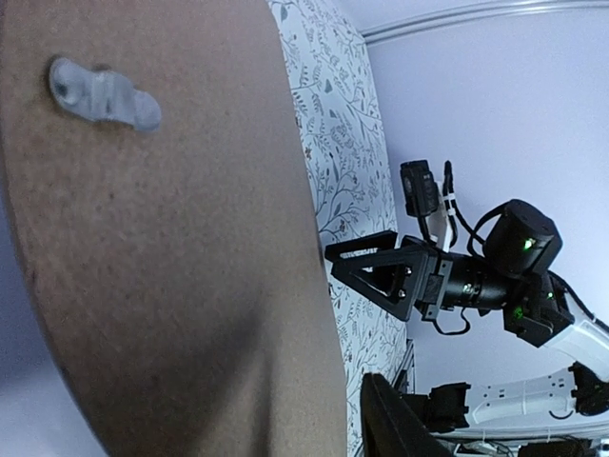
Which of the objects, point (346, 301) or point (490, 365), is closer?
point (346, 301)

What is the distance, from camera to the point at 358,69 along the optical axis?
539mm

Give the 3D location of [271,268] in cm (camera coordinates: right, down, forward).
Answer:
(-2.1, 3.1, 22.7)

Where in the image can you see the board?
(172,239)

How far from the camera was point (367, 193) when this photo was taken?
494 mm

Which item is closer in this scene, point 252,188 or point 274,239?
point 252,188

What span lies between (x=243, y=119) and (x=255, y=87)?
0.149 ft

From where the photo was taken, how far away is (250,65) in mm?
239

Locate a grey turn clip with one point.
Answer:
(106, 92)

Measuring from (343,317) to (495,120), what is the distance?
1.744 feet

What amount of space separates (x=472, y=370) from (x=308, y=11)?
79.5 cm

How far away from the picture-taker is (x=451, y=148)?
631 millimetres

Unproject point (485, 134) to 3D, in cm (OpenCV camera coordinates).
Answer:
(38.9, -18.8, 59.3)

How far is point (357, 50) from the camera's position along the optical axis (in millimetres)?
561

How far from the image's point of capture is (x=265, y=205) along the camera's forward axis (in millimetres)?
231

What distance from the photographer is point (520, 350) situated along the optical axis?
0.584 metres

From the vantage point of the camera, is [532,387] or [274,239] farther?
[532,387]

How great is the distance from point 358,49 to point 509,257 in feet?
1.589

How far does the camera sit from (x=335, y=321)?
0.349 metres
